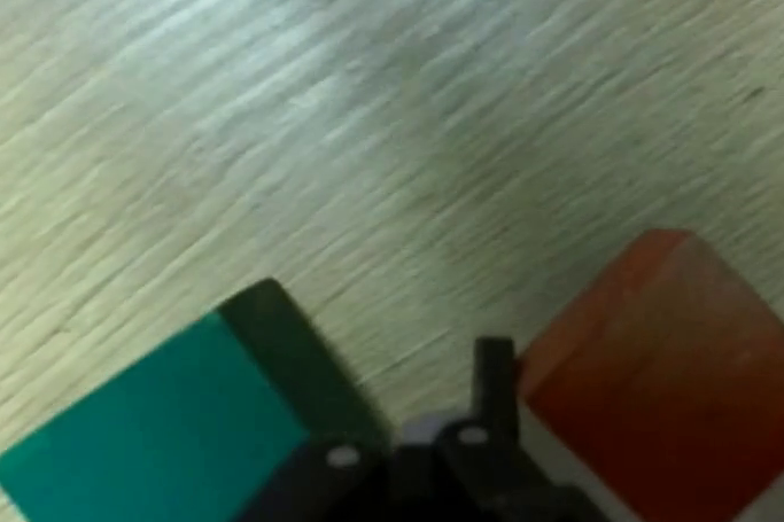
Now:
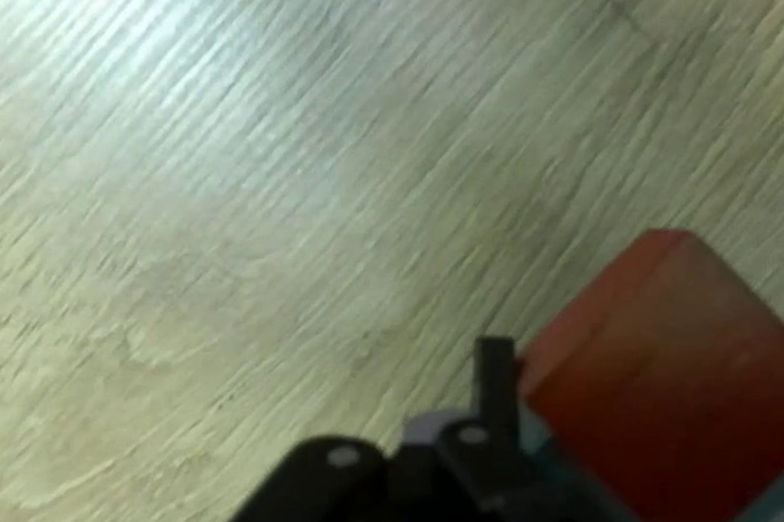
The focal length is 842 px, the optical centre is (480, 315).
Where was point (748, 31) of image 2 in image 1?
[475, 48]
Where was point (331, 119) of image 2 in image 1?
out of view
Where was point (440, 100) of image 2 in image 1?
[85, 30]
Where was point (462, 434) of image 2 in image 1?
on the gripper
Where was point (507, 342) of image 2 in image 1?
on the gripper
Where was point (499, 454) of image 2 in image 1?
on the gripper
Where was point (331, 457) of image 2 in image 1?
on the gripper
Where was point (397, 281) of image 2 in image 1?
out of view
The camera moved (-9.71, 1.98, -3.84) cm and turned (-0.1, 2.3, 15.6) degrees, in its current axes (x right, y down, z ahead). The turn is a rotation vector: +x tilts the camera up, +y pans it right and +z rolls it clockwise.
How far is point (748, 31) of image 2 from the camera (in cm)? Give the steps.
Same point in image 1: (475, 48)
Lens distortion: small
Without the rotation = (475, 48) rotated by (0.1, -2.3, -15.6) degrees = (369, 61)
Shift in x = 369 - 748 = -379 px
Pixels from centre = 369 - 480 = -111 px
Depth = (focal length · move right - pixels from centre · move ahead) / shift = (842 · (-9.71) - (-111) · (-3.84)) / (-379) = (-8175.82 - 426.24) / (-379) = -8602.06 / (-379) = 22.7 cm
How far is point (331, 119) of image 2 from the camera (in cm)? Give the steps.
Same point in image 1: out of view, so can't triangulate
Depth ≈ 21.7 cm
